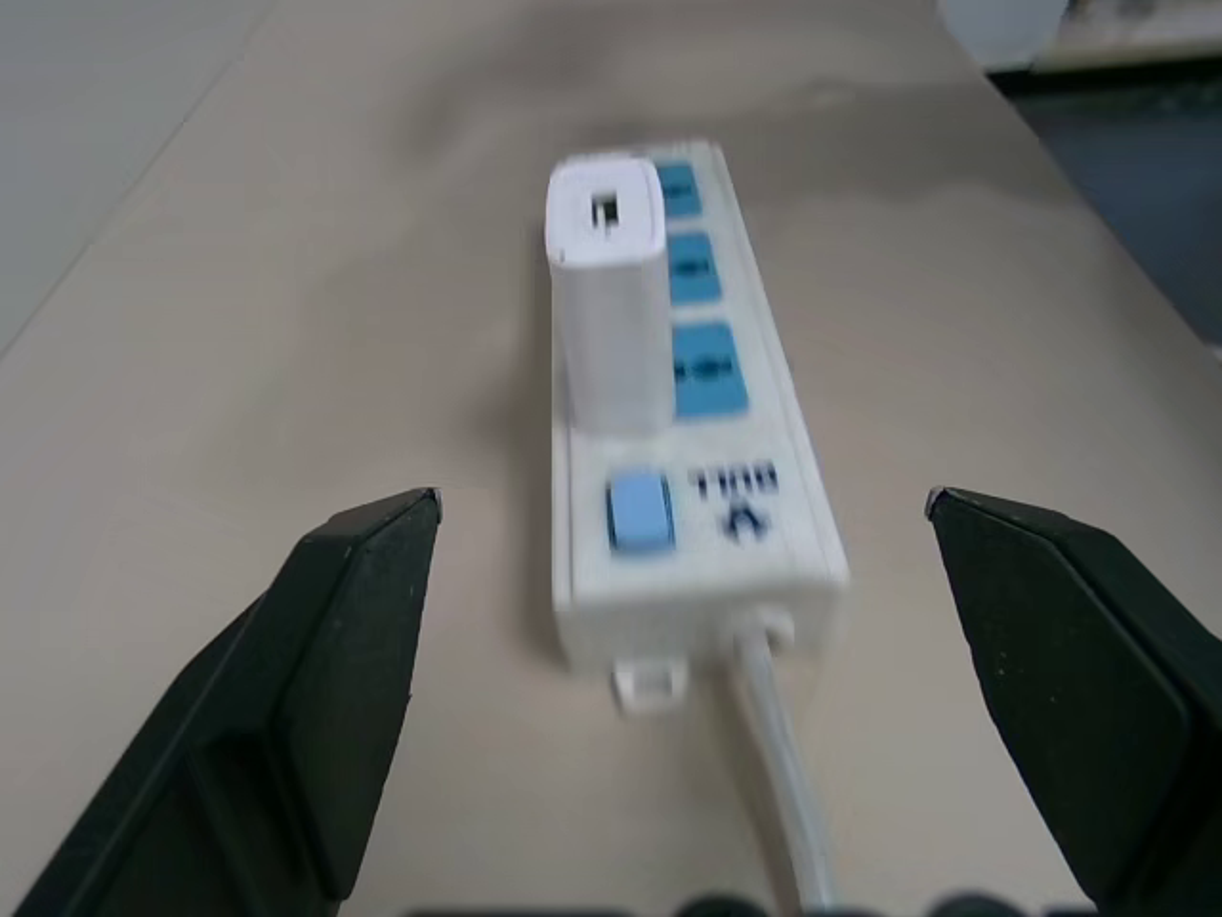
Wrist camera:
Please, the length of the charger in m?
0.056

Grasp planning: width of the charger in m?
0.021

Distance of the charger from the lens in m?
0.134

